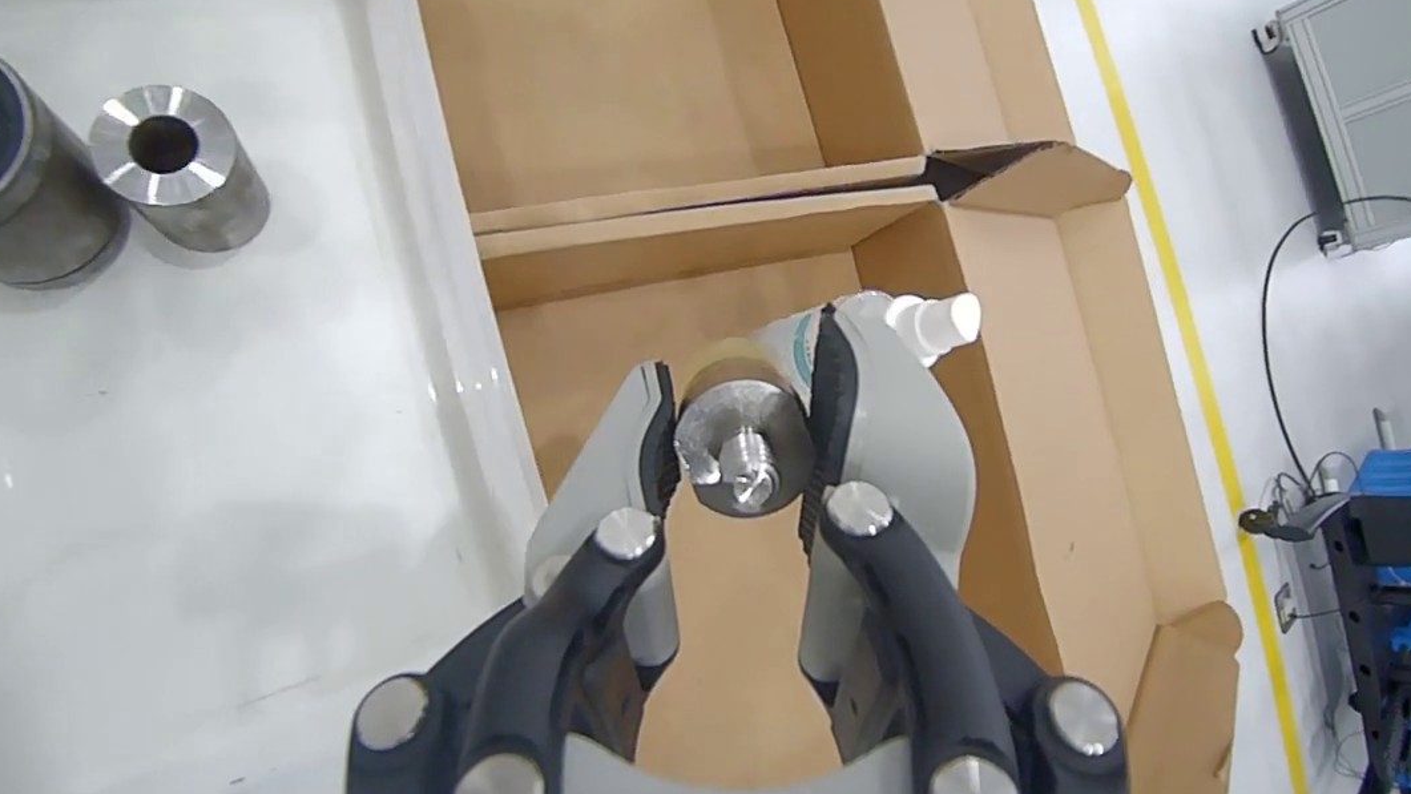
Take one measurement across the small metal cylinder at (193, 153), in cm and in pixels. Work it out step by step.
True size ~ 3.8 cm
Edges: (142, 215), (224, 117)
Apparent size = sqrt((224 - 142)**2 + (215 - 117)**2) = 128 px
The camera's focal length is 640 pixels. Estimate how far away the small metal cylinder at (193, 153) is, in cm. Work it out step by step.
Depth = focal length * true size / apparent size = 640 * 3.8 / 128 = 19.0 cm
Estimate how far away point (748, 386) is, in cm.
11.3
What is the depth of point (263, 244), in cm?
23.3
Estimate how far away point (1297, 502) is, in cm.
190.8
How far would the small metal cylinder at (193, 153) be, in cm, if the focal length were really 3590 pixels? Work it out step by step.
Depth = focal length * true size / apparent size = 3590 * 3.8 / 128 = 106.6 cm
